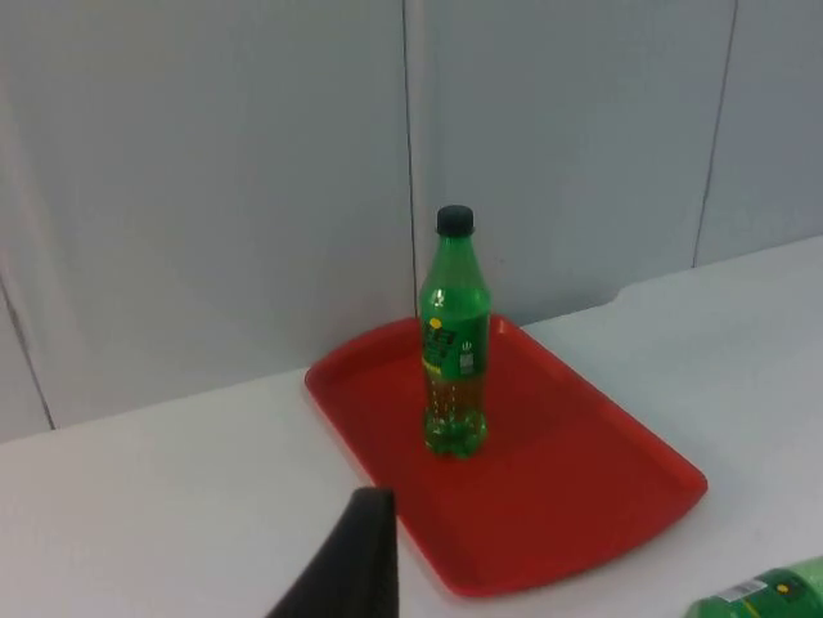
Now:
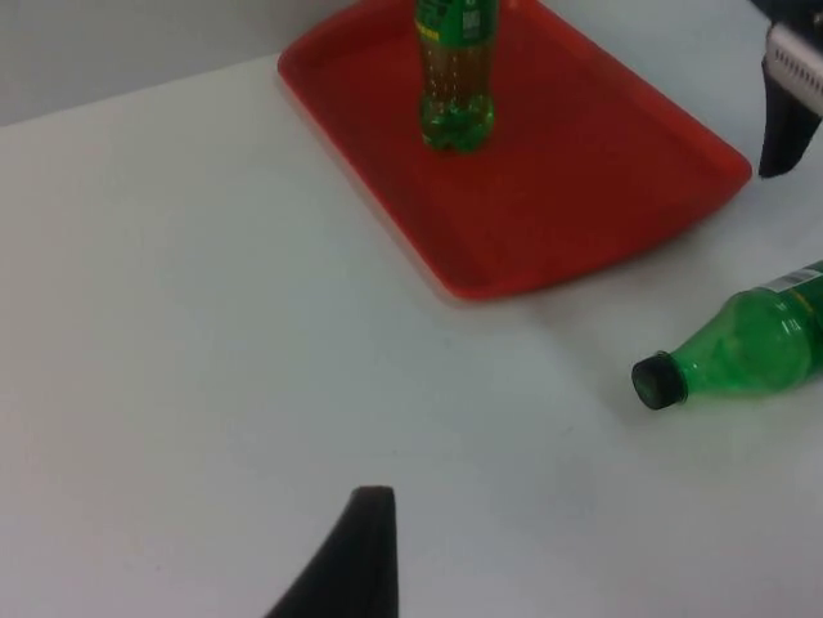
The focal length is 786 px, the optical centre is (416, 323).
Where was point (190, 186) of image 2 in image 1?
[225, 485]
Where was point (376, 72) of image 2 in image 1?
[387, 386]
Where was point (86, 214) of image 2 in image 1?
[132, 510]
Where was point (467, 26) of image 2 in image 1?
[463, 365]
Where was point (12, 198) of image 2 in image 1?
[68, 495]
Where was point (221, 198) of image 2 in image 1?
[251, 497]
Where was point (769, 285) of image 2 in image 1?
[723, 594]
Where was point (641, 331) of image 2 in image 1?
out of view
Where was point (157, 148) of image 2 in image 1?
[198, 450]
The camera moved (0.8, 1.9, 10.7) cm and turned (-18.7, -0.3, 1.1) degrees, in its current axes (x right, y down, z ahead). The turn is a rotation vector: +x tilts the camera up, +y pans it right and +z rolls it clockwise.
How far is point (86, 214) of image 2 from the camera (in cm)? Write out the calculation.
Match in image 1: (132, 510)
Lens distortion: small
Without the rotation = (132, 510) rotated by (18.7, 0.3, -1.1) degrees = (145, 255)
Disparity in x = 145 - 86 = 59 px
Pixels from centre = 145 - 416 = -271 px
Depth = (focal length * move right - pixels from centre * move ahead) / disparity = (786 * 0.8 - (-271) * 10.7) / 59 = (628.8 - (-2899.7)) / 59 = 3528.5 / 59 = 59.8 cm
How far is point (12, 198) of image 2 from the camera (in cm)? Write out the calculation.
Match in image 1: (68, 495)
Lens distortion: small
Without the rotation = (68, 495) rotated by (18.7, 0.3, -1.1) degrees = (80, 242)
Disparity in x = 80 - 12 = 68 px
Pixels from centre = 80 - 416 = -336 px
Depth = (focal length * move right - pixels from centre * move ahead) / disparity = (786 * 0.8 - (-336) * 10.7) / 68 = (628.8 - (-3595.2)) / 68 = 4224 / 68 = 62.1 cm
